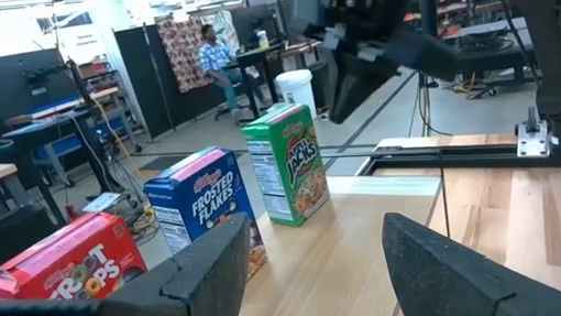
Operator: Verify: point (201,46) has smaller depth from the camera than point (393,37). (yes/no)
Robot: No.
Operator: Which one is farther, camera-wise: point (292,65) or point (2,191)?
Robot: point (292,65)
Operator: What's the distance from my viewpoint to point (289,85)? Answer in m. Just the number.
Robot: 4.42
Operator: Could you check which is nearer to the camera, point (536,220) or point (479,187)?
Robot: point (536,220)
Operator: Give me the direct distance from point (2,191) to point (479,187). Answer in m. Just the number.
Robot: 2.82
